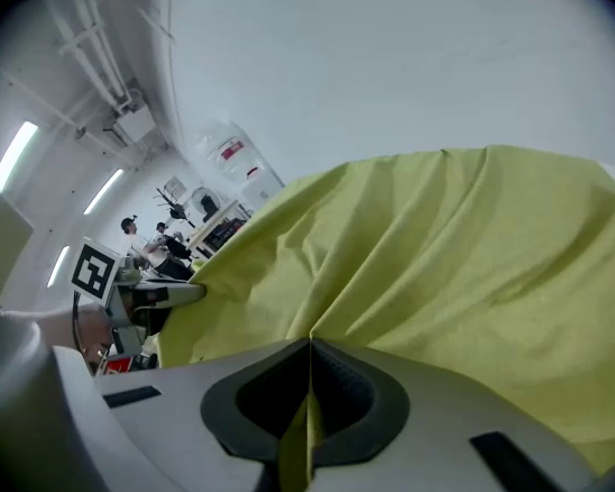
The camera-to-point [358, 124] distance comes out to 50 centimeters.
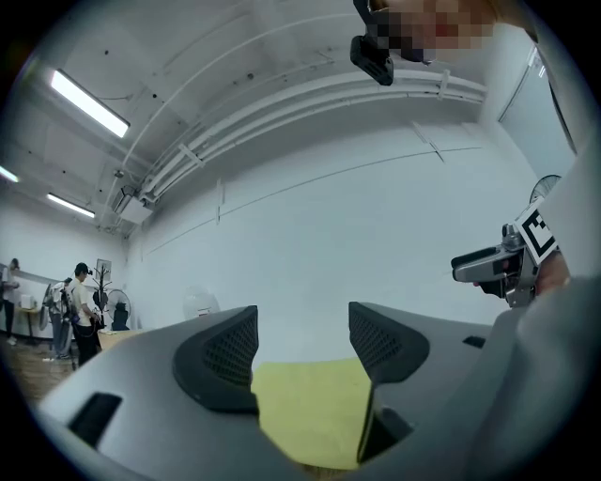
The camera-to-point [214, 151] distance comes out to 128 centimeters.
